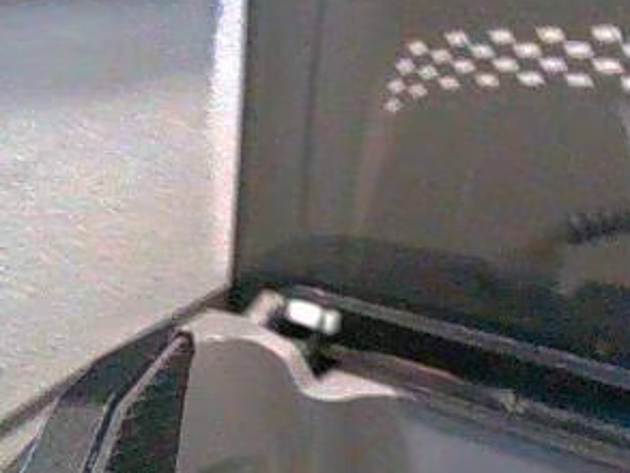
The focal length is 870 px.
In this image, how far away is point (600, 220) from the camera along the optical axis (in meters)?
0.341

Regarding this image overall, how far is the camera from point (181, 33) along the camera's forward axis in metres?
0.606

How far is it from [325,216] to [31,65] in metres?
0.216

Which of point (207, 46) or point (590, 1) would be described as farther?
point (207, 46)

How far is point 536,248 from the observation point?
362 mm

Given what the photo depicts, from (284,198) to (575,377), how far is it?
0.546ft

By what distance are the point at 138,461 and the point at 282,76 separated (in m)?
0.336

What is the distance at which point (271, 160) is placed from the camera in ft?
1.404

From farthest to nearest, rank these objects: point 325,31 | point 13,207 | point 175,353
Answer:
point 13,207 → point 325,31 → point 175,353

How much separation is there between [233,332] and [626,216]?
189 mm

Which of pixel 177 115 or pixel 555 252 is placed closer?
pixel 555 252

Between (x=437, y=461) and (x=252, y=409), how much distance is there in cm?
9.2

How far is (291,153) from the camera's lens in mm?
421

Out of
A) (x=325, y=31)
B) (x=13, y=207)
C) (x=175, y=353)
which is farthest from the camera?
(x=13, y=207)

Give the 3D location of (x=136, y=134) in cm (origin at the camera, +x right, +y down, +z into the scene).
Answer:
(-12.0, -6.9, 59.5)

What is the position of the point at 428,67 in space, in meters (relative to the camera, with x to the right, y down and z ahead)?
(0.049, -0.072, 0.366)

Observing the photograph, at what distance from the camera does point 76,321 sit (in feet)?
1.906

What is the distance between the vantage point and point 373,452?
404mm

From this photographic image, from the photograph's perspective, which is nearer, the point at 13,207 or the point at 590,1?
the point at 590,1

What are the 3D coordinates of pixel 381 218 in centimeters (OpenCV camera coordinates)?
(3.1, -0.8, 40.3)

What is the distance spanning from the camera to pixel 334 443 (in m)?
0.411

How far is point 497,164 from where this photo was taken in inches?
14.21
